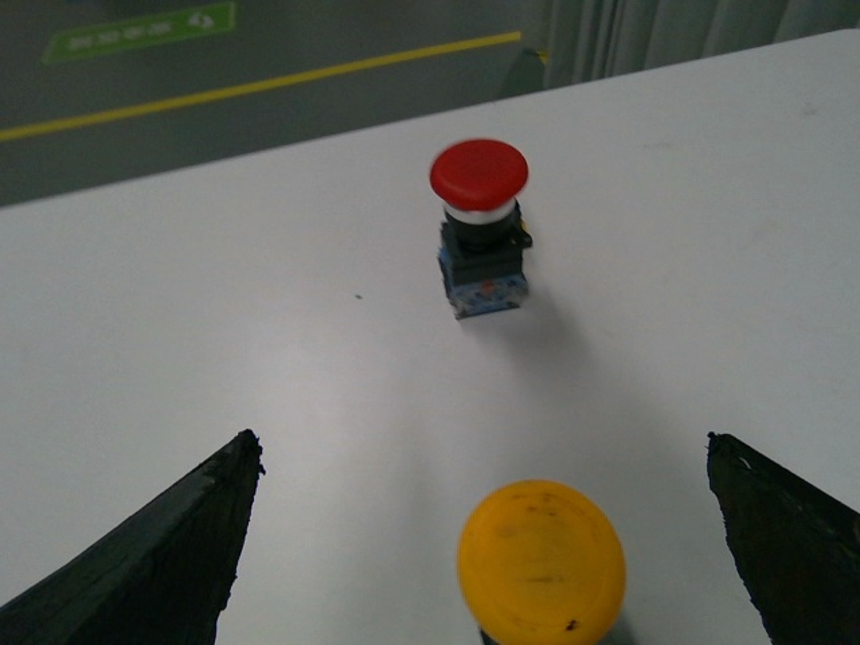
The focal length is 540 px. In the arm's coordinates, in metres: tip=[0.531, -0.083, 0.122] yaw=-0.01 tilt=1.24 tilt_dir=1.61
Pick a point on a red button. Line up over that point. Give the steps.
Red button: at (479, 174)
Where the gripper would land: (482, 513)
Gap right in the image ≈ 0.007 m
Gap up in the image ≈ 0.125 m
Image right, in the arm's axes = (cos(yaw), sin(yaw)) = (cos(-0.01), sin(-0.01)) = (1.000, -0.010)
Image up, in the arm's axes = (-sin(yaw), cos(yaw)) = (0.010, 1.000)
Move = gap right · image right + gap up · image up = 0.007 · (1.000, -0.010) + 0.125 · (0.010, 1.000) = (0.008, 0.125) m
Goal = tip + move = (0.531, -0.083) + (0.008, 0.125) = (0.539, 0.042) m
Length of the move = √(0.008² + 0.125²) = 0.125 m
Lined up before moving (within 0.02 m)? 0.125 ≥ 0.02, so no
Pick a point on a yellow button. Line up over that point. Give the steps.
Yellow button: at (542, 556)
Where the gripper would land: (482, 513)
Gap right in the image ≈ 0.013 m
Gap up in the image ≈ -0.010 m
Image right, in the arm's axes = (cos(yaw), sin(yaw)) = (cos(-0.01), sin(-0.01)) = (1.000, -0.010)
Image up, in the arm's axes = (-sin(yaw), cos(yaw)) = (0.010, 1.000)
Move = gap right · image right + gap up · image up = 0.013 · (1.000, -0.010) + (-0.010) · (0.010, 1.000) = (0.013, -0.010) m
Goal = tip + move = (0.531, -0.083) + (0.013, -0.010) = (0.544, -0.093) m
Length of the move = √(0.013² + (-0.010)²) = 0.016 m
Lined up before moving (within 0.02 m)? 0.016 < 0.02, so yes
